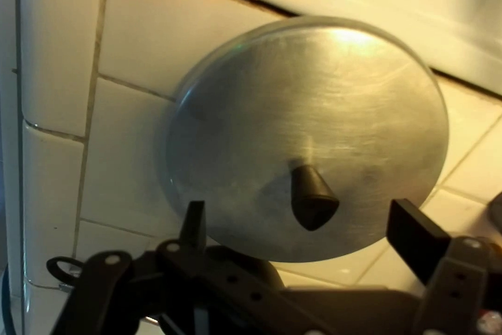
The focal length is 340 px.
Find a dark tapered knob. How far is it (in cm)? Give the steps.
Location: (314, 200)
Endpoints: (292, 209), (326, 183)
Size in the image = sqrt((326 - 292)**2 + (209 - 183)**2) = 43 px
Actual size ~ 2.0 cm
Depth = focal length * actual size / size in the image = 340 * 2.0 / 43 = 15.8 cm
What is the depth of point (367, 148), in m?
0.174
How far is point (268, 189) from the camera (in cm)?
18.9
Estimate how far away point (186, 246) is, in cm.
11.5
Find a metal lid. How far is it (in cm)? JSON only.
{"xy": [312, 94], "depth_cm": 15.9}
